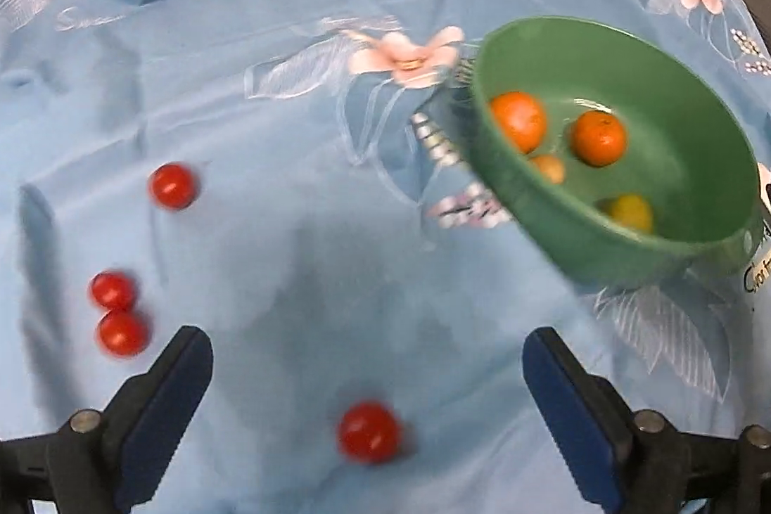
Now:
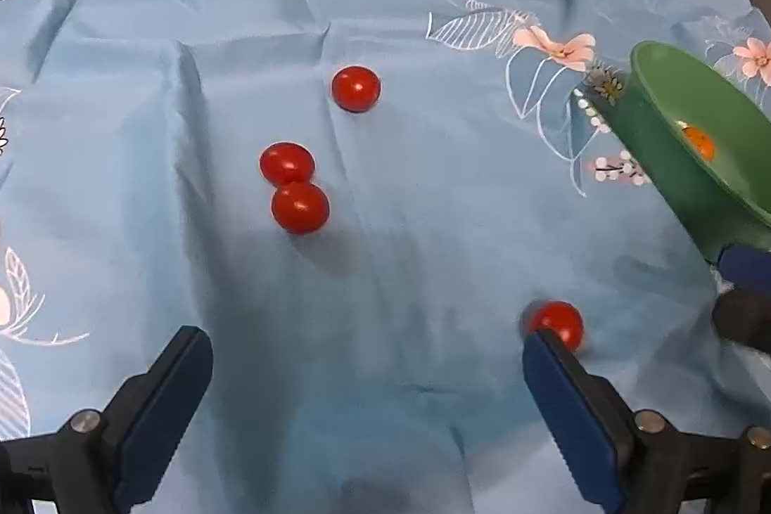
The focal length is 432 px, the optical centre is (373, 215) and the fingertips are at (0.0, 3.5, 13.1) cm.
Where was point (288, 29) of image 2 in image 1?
[105, 140]
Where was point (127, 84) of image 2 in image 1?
out of view
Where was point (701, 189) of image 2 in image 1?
[560, 225]
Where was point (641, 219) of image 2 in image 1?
[493, 271]
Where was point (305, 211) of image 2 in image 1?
[123, 342]
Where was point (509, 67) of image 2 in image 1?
[344, 104]
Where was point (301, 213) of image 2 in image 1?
[120, 344]
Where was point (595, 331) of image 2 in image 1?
[421, 429]
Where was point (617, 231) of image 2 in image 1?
[463, 293]
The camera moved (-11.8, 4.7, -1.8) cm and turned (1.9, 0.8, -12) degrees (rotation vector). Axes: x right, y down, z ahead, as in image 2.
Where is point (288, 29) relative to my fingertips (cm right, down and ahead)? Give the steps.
In image 1: (105, 140)
Lens distortion: too large to triangulate
Depth ≈ 27.7 cm
Right of the camera ≈ -5.9 cm
Down from the camera ≈ -13.0 cm
Offset = (right, down, depth) − fingertips = (-5.9, -13.0, 27.7) − (0.0, 3.5, 13.1) = (-5.9, -16.5, 14.6) cm
Between the fingers? no
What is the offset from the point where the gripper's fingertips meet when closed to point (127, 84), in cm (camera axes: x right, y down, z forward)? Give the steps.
In image 1: out of view, so can't triangulate
Depth ≈ 23.8 cm
Right of the camera ≈ -15.9 cm
Down from the camera ≈ -8.5 cm
Offset = (right, down, depth) − fingertips = (-15.9, -8.5, 23.8) − (0.0, 3.5, 13.1) = (-15.9, -12.0, 10.7) cm
Between the fingers? no
